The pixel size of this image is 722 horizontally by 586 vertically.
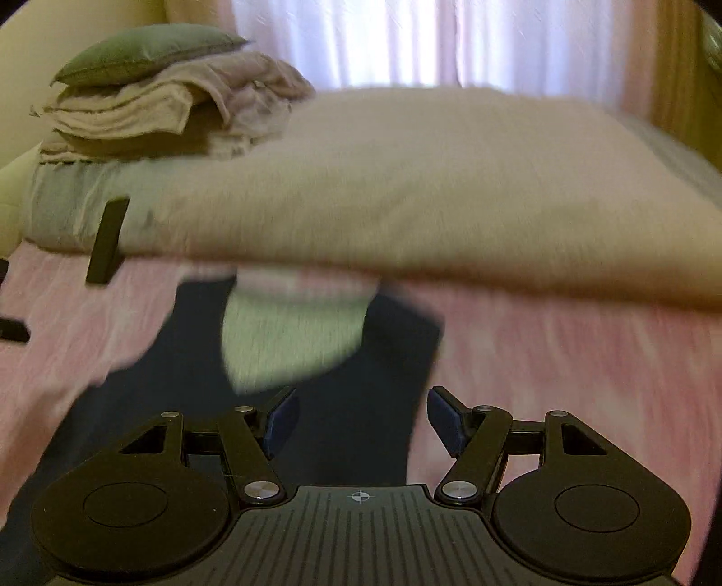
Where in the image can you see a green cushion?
(149, 49)

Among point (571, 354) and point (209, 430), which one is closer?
point (209, 430)

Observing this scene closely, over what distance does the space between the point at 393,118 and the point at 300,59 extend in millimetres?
882

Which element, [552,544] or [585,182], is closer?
[552,544]

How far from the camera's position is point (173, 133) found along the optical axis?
470mm

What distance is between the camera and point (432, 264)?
0.355 meters

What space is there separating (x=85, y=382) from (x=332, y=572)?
1.419 feet

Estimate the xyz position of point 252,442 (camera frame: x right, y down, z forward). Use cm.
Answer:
(-2.5, 3.3, 7.5)

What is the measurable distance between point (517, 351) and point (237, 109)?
2.055 ft

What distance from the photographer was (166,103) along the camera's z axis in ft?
1.441

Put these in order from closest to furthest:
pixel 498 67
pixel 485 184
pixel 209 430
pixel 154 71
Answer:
1. pixel 209 430
2. pixel 485 184
3. pixel 154 71
4. pixel 498 67

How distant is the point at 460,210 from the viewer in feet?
1.123

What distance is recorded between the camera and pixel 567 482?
0.168 ft

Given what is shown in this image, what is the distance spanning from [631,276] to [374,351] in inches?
11.81

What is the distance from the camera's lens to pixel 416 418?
10.36 inches

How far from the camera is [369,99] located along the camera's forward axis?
0.597 m

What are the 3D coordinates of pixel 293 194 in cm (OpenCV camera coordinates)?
(-7.6, -14.3, 39.1)

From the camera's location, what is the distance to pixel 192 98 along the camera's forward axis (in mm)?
445

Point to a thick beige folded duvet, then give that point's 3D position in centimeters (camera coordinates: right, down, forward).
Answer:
(429, 189), at (8.5, -13.7, 35.6)
